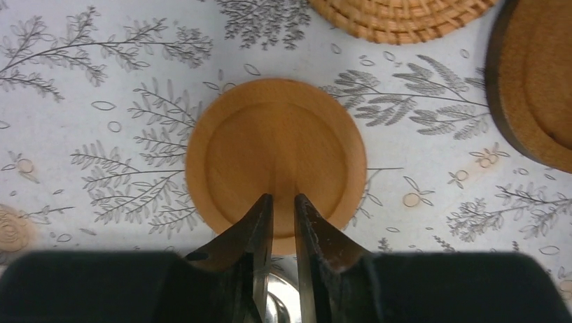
i need the depth for point (67, 29)
Report lengths in inches. A rough figure will do. -> 5 in
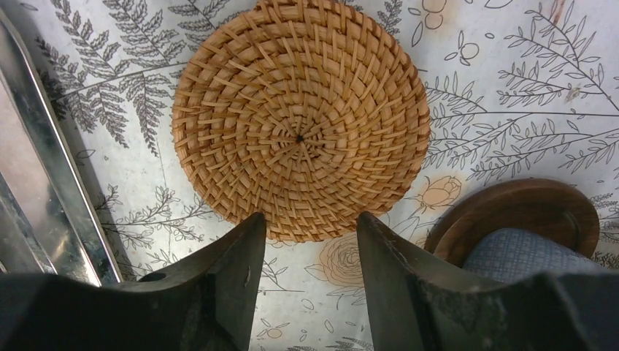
i need the depth for point (85, 101)
Report lengths in inches. A rough figure will do. -> 5 in
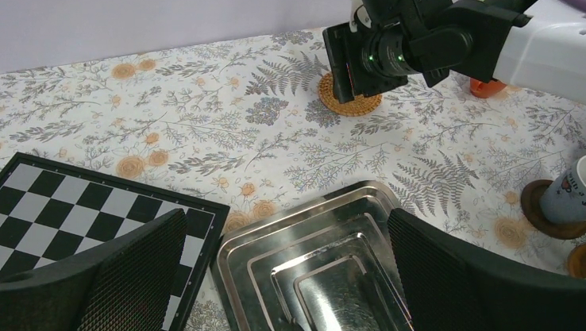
i need the depth for point (96, 100)
Report lengths in inches. A rough figure will do. -> 22 in
